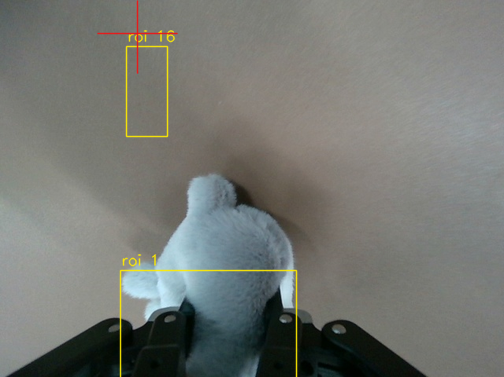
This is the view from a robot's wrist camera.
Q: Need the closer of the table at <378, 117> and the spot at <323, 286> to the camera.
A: the table at <378, 117>
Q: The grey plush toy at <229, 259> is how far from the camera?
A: around 131 millimetres
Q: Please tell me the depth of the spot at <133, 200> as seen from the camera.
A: around 188 millimetres
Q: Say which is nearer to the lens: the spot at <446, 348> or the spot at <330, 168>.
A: the spot at <330, 168>
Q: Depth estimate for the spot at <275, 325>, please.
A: around 113 millimetres
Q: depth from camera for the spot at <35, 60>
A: around 168 millimetres
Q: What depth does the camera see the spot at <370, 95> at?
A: around 135 millimetres
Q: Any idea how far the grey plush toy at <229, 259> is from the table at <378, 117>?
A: around 91 millimetres
